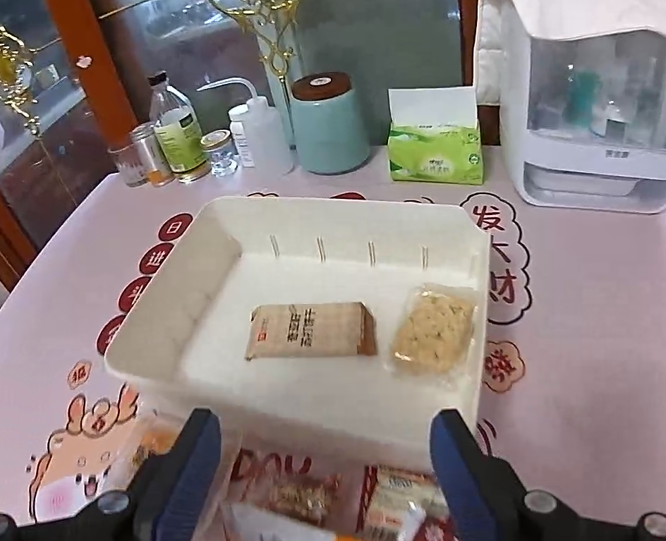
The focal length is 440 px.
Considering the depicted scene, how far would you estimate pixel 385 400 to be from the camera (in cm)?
36.8

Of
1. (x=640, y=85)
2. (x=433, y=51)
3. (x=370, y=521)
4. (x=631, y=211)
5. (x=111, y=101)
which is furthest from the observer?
(x=111, y=101)

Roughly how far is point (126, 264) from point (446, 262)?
1.444ft

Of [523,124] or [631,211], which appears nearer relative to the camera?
[523,124]

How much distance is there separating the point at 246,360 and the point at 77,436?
212mm

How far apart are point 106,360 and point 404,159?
442 millimetres

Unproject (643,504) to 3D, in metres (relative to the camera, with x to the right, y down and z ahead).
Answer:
(0.260, 0.187, 0.249)

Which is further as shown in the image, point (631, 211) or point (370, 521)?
point (631, 211)

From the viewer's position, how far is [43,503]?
1.073ft

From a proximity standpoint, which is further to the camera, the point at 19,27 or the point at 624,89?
the point at 19,27

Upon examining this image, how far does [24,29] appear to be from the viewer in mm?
636

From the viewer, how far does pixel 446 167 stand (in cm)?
55.9

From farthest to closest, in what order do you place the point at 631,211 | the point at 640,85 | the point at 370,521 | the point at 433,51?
the point at 433,51, the point at 631,211, the point at 640,85, the point at 370,521

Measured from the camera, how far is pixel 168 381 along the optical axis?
16.36 inches

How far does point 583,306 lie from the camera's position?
40.2 cm

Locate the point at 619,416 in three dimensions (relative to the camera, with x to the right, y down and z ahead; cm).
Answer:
(26.0, 12.6, 31.1)

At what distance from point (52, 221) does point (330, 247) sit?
1115mm

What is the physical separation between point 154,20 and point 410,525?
30.75 inches

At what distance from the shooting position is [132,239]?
623 millimetres

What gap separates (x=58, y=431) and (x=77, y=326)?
0.160 metres

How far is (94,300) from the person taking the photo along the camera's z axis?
0.536 meters

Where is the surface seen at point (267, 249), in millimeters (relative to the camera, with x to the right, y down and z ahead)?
(-80, -26, 523)

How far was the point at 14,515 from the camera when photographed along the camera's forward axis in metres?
0.315
